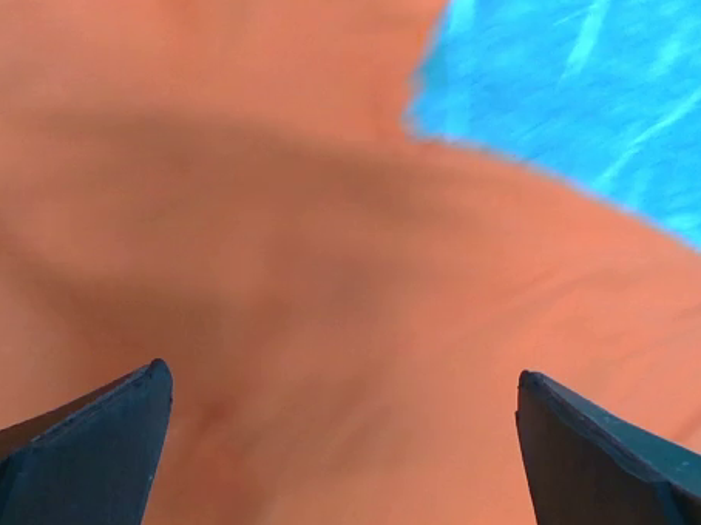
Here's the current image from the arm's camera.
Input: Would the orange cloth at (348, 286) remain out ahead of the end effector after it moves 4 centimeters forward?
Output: yes
